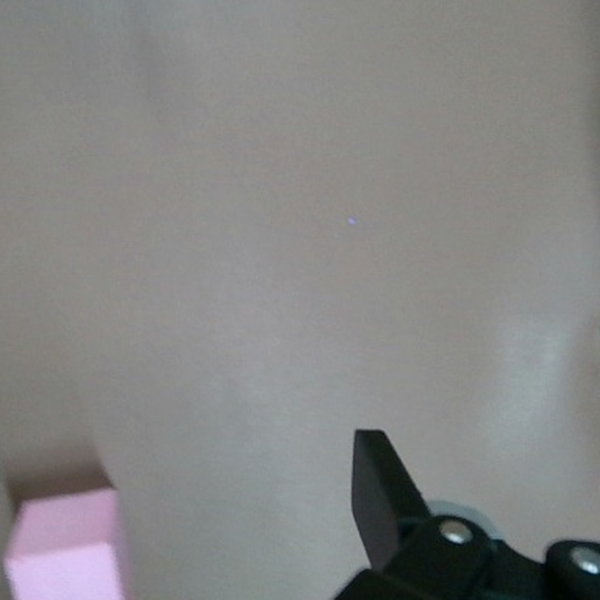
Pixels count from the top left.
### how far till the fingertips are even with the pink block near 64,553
17.9 centimetres

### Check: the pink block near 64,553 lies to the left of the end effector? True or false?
true

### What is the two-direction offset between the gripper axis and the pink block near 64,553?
7.8 centimetres left, then 14.5 centimetres down

